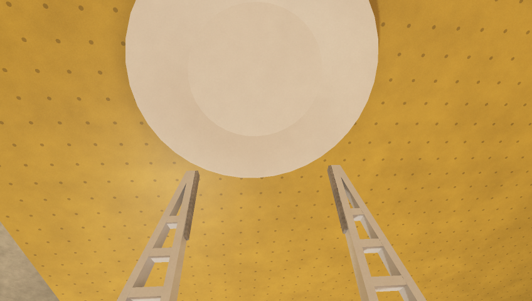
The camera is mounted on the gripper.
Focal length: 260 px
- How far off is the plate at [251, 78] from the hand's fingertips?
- about 5.5 in
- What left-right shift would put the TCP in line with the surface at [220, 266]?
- left by 2.7 in
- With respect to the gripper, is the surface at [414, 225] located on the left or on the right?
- right
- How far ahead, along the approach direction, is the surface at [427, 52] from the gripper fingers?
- about 6.2 in
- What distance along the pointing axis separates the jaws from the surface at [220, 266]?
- about 2.5 in
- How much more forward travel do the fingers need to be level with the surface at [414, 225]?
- about 3.9 in
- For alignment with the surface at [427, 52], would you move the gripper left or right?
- right
